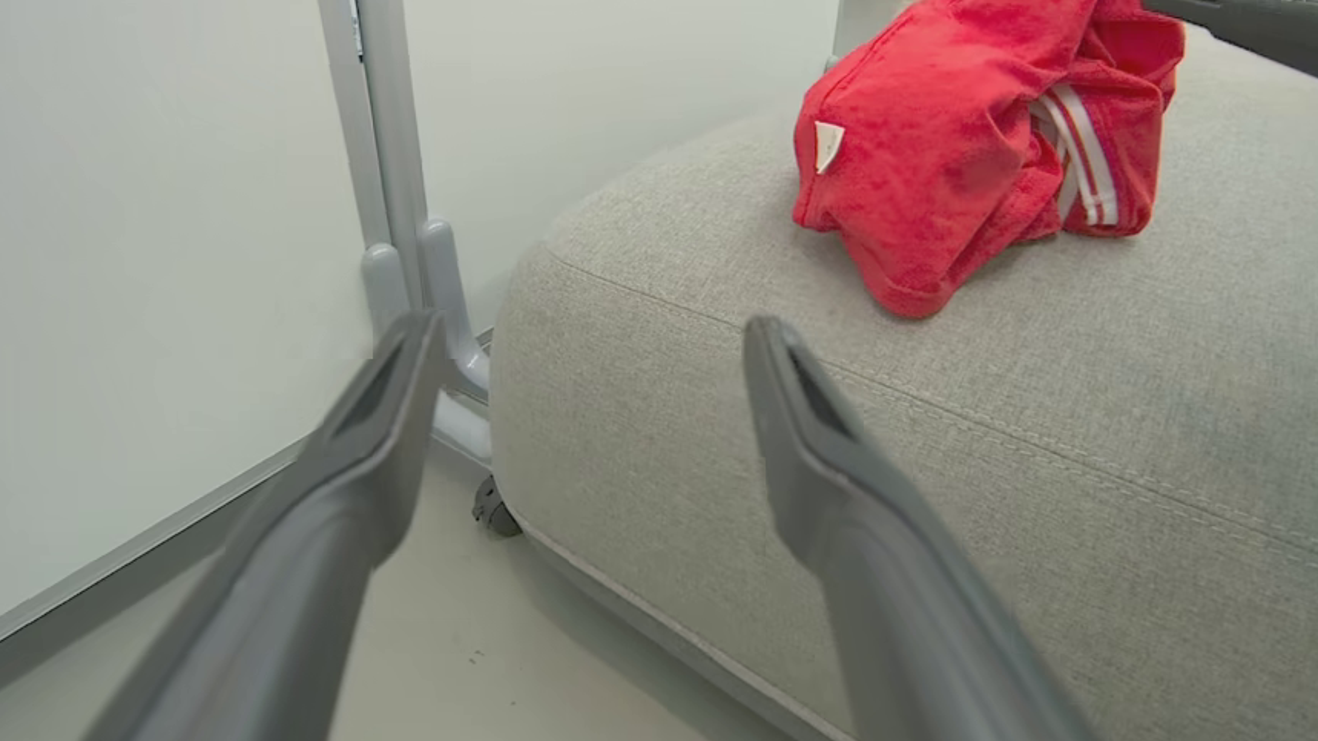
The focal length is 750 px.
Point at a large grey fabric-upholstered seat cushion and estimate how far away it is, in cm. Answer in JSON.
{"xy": [1214, 411], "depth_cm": 30.5}
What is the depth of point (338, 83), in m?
0.628
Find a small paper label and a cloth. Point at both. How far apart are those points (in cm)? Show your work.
Small paper label: at (824, 128), depth ~ 39.2 cm
Cloth: at (981, 125), depth ~ 33.6 cm
Difference across the image ~ 5.3 cm
Depth difference = 39.2 - 33.6 = 5.6 cm
Straight-line distance = sqrt(difference across the image**2 + depth difference**2) = sqrt(5.3**2 + 5.6**2) = 7.7 cm
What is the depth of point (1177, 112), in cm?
57.8
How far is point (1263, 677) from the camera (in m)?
0.270
